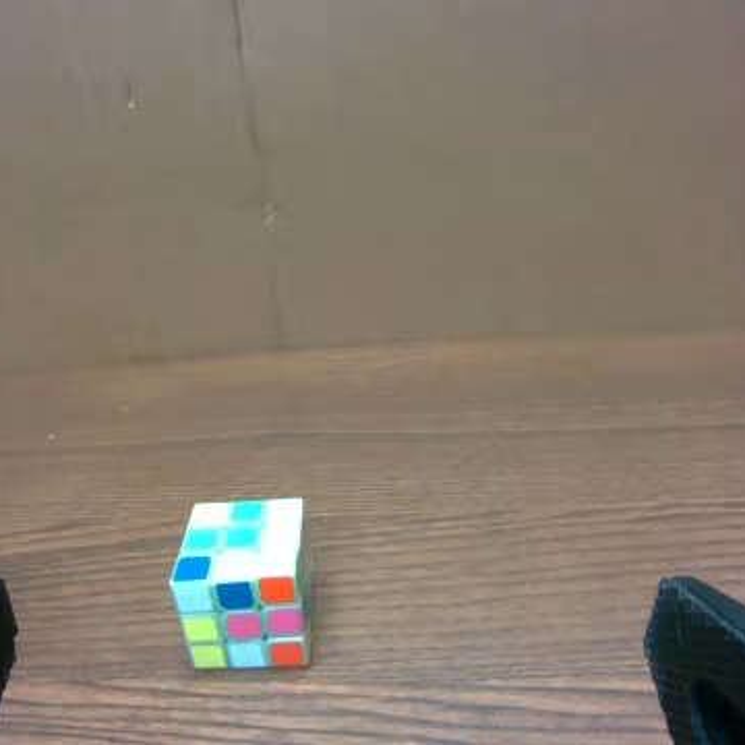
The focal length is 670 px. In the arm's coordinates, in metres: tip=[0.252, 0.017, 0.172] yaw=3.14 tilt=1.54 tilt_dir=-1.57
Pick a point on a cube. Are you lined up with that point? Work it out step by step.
Cube: at (241, 572)
Going straight down, the gripper lands: below the image
Error right in the image ≈ -0.051 m
Error up in the image ≈ 0.161 m
Image right, in the arm's axes = (cos(yaw), sin(yaw)) = (cos(3.14), sin(3.14)) = (-1.000, 0.002)
Image up, in the arm's axes = (-sin(yaw), cos(yaw)) = (-0.002, -1.000)
Move = error right * image right + error up * image up = -0.051 * (-1.000, 0.002) + 0.161 * (-0.002, -1.000) = (0.051, -0.161) m
Goal = tip + move = (0.252, 0.017) + (0.051, -0.161) = (0.303, -0.144) m
Length of the move = sqrt(0.051^2 + (-0.161)^2) = 0.169 m
Lined up (within 0.02 m)? 0.169 >= 0.02, so no
